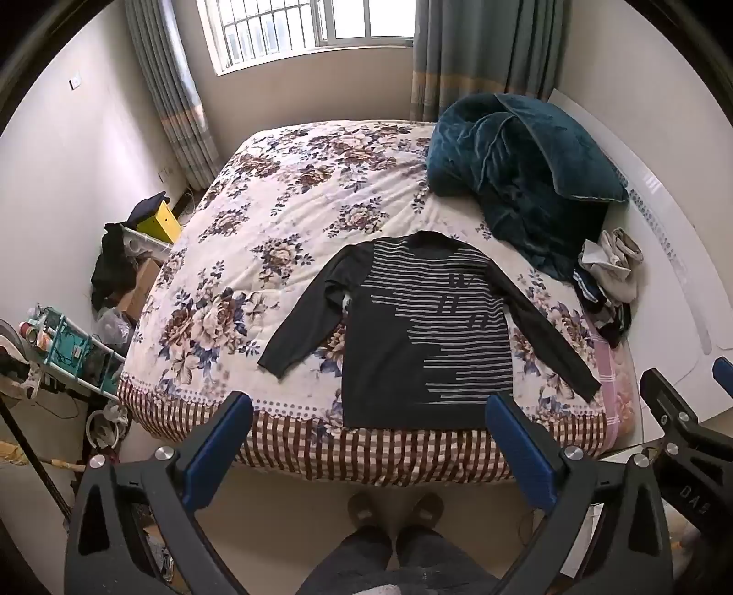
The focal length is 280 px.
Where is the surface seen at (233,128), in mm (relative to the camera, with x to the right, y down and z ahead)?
(-1009, -1332, 1557)

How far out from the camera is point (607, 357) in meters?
0.68

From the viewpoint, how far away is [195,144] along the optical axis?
150.2 centimetres

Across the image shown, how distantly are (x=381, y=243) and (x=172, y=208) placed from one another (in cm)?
187.6

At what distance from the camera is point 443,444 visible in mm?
593

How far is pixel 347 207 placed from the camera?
1.00 metres

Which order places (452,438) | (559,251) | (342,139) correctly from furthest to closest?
(342,139), (559,251), (452,438)

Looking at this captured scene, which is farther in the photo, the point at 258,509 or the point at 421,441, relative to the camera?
the point at 258,509

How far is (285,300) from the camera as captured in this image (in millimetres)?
797

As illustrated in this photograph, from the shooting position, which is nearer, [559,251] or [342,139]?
[559,251]

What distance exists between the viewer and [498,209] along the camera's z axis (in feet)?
2.95

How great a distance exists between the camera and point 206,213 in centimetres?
103.9

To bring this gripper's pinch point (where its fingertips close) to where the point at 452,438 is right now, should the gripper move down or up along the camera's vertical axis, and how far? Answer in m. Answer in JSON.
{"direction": "down", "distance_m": 0.275}

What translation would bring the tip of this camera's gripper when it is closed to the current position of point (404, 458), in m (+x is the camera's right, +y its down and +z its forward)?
(0.081, 0.315, 0.454)

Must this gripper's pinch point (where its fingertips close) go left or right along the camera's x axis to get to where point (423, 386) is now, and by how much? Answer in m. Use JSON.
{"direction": "right", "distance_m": 0.130}

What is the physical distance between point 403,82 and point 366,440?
189.7 centimetres

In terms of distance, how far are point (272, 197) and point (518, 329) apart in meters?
1.03

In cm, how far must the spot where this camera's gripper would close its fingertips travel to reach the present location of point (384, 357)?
58.2

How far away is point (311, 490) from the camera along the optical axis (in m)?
0.94

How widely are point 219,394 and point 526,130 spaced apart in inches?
55.88

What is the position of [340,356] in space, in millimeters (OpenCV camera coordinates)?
(-78, 123, 713)

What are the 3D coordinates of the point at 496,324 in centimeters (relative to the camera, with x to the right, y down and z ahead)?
(35.8, 4.3, 73.7)

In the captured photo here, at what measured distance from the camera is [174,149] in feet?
4.88

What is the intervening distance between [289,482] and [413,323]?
0.83m

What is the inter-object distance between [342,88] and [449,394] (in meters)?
1.82

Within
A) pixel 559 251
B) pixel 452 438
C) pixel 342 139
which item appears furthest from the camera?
pixel 342 139

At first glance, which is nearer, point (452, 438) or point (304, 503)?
point (452, 438)
